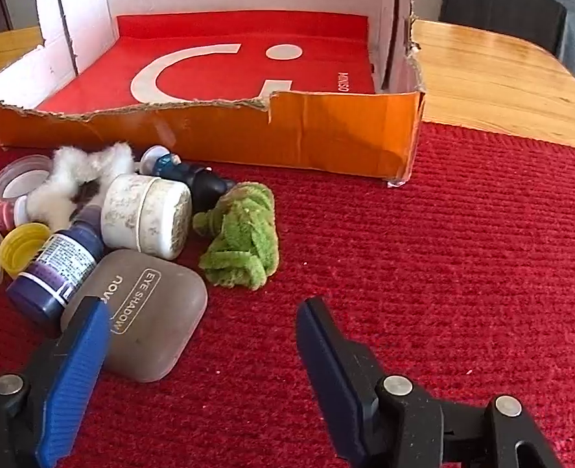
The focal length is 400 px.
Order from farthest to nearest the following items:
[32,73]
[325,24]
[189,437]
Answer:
[325,24]
[32,73]
[189,437]

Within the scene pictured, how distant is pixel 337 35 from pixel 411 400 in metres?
0.345

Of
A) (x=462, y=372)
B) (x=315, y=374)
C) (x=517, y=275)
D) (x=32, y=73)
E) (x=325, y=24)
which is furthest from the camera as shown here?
(x=325, y=24)

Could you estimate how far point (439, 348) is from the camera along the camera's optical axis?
0.151 m

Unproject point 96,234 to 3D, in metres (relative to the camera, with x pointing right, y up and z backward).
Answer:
(-0.082, -0.001, -0.160)

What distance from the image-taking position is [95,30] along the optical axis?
0.321m

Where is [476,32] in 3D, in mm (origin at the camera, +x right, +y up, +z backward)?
(267, 253, -442)

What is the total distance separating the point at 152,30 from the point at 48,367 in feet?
1.232

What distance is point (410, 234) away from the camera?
7.53 inches

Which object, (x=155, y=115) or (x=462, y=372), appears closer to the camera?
(x=462, y=372)

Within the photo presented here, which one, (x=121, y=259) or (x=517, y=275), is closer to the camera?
(x=121, y=259)

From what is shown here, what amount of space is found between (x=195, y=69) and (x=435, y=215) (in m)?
0.226

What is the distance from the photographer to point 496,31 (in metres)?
0.839

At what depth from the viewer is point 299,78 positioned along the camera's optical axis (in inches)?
11.59

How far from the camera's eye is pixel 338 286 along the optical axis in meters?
0.170

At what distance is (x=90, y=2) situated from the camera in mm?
302

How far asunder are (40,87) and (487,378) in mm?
351

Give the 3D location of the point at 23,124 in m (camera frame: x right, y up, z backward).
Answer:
(-0.160, 0.067, -0.200)

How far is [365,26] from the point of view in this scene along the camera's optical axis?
332 millimetres

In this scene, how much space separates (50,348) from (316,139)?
5.98 inches

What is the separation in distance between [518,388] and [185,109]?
191 mm

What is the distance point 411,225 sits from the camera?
0.641 feet

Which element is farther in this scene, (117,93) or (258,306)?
(117,93)
